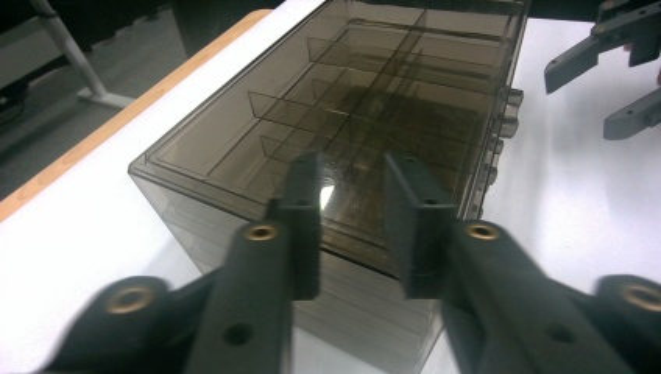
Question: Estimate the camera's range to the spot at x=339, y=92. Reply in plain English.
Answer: Somewhere near 26.6 cm.

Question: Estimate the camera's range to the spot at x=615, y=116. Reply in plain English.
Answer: Somewhere near 20.9 cm.

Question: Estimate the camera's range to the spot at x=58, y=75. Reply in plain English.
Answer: Somewhere near 180.1 cm.

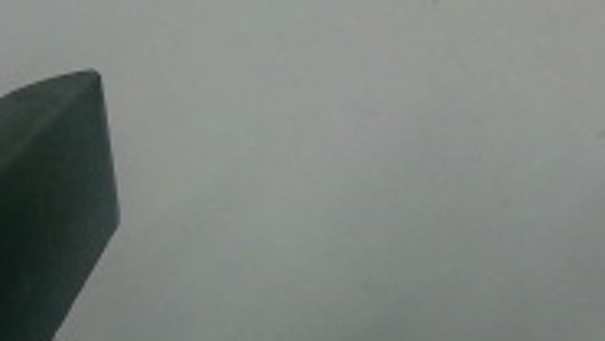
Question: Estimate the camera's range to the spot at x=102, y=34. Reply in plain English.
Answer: Somewhere near 19.3 cm.

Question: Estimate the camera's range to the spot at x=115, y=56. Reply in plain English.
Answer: Somewhere near 18.5 cm.

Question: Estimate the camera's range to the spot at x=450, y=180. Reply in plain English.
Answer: Somewhere near 14.5 cm.

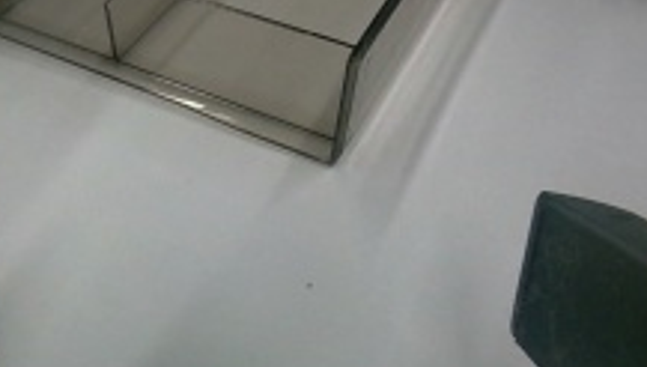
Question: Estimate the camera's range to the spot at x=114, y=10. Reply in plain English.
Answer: Somewhere near 15.4 cm.

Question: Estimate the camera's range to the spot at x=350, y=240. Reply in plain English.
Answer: Somewhere near 13.9 cm.

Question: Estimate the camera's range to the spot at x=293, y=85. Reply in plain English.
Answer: Somewhere near 14.8 cm.

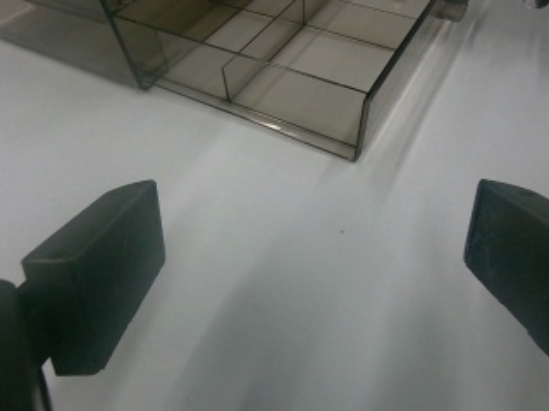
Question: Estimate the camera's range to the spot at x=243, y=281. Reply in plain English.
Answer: Somewhere near 12.1 cm.

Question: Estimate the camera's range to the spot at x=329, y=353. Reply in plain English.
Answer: Somewhere near 10.5 cm.

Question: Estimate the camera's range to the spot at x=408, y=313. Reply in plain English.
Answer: Somewhere near 11.0 cm.

